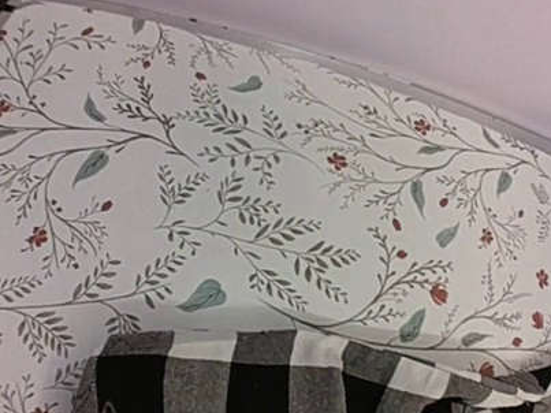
Operator: Tell me which of the spot at (421, 363) and the spot at (278, 167) is more distant from the lens. Use a full sentence.
Robot: Between the spot at (278, 167) and the spot at (421, 363), the one that lies farther from the camera is the spot at (278, 167).
Operator: camera to the spot at (26, 140) distance pls
Use a full sentence.
Robot: The distance from the camera to the spot at (26, 140) is 30.0 cm.
Operator: What distance is the spot at (535, 323) from the camera at? Use a full sentence.
Robot: The spot at (535, 323) is at a depth of 34.4 cm.
Operator: Check whether the distance from the camera to the spot at (208, 0) exceeds 19 cm.
Robot: yes
Operator: camera to the spot at (466, 406) distance pls
Use a full sentence.
Robot: The camera sees the spot at (466, 406) at a depth of 30.2 cm.
